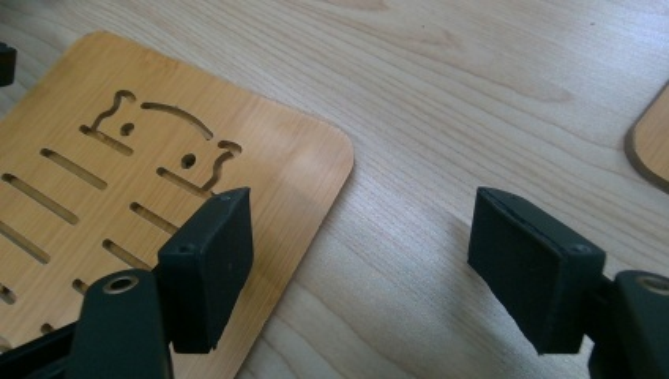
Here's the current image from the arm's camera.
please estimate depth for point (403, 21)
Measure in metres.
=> 0.146 m
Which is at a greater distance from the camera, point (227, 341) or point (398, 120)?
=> point (398, 120)
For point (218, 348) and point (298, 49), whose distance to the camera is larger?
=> point (298, 49)
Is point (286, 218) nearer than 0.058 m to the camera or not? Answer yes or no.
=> no
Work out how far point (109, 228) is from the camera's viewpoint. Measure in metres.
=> 0.116 m
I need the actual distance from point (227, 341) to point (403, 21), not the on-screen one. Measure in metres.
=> 0.139 m
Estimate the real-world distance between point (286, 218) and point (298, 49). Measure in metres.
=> 0.078 m
